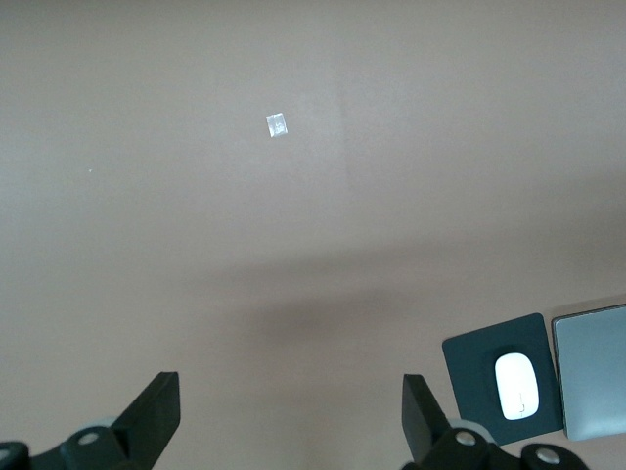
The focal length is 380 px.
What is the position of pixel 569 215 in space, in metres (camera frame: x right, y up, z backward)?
(0.377, 0.035, -0.558)

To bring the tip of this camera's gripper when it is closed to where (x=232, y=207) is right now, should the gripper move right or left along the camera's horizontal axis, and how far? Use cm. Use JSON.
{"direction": "left", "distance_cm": 11.3}

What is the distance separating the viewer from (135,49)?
0.521 metres

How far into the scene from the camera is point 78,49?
52.1 cm

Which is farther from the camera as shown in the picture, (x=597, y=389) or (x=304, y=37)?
(x=597, y=389)

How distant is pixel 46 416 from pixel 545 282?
0.816 meters

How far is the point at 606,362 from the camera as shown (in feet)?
1.939

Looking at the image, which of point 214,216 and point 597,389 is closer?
point 214,216

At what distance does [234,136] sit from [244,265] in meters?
0.189

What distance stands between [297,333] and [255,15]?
46.0 centimetres

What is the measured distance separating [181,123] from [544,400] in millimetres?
704

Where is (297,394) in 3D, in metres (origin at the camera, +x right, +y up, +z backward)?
(-0.029, -0.246, -0.603)

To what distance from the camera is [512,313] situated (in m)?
0.582

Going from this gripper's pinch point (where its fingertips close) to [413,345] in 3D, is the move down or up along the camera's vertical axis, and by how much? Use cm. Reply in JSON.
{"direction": "down", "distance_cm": 10.3}

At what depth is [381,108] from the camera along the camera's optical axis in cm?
53.5

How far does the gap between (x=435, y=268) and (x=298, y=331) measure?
0.230 m

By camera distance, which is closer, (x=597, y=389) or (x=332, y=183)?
(x=332, y=183)

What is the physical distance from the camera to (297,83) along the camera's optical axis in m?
0.529

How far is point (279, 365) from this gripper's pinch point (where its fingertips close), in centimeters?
45.4

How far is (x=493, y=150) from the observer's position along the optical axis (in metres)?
0.544

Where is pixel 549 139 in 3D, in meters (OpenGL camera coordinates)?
(0.336, 0.144, -0.541)

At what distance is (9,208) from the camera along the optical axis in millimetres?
556

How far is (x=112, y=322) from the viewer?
0.583 m

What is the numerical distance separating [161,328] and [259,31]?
458mm

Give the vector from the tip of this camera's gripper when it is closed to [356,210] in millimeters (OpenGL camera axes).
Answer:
(70, 105, -394)
